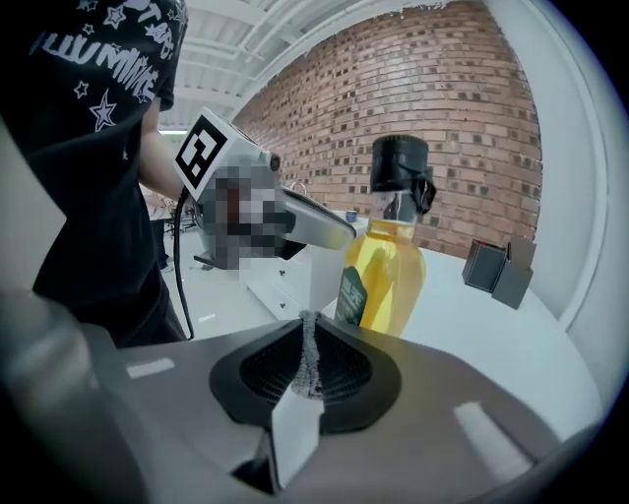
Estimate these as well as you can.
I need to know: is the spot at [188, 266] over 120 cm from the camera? yes
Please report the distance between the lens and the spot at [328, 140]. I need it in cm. Maybe 85.8 cm.
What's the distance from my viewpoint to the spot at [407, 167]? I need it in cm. Close to 6.6 cm.
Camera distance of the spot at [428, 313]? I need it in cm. Approximately 22.0 cm.
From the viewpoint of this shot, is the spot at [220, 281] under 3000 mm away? yes
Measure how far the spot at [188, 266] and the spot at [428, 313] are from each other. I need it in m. Roughly 2.428 m in a straight line.
